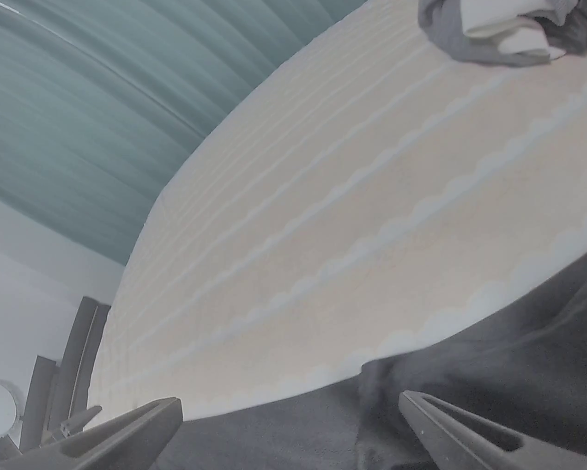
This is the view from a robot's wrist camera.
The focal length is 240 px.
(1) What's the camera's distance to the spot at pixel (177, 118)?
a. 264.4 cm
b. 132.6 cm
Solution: b.
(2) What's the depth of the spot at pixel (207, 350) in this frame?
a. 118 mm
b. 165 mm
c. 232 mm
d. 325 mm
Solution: c.
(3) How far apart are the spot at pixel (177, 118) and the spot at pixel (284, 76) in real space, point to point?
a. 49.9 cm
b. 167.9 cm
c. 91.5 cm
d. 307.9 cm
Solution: c.
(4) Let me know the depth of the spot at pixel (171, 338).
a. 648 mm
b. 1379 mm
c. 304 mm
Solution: c.
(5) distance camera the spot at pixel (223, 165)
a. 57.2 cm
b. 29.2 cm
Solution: a.
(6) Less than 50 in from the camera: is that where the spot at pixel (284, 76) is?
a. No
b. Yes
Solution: b.
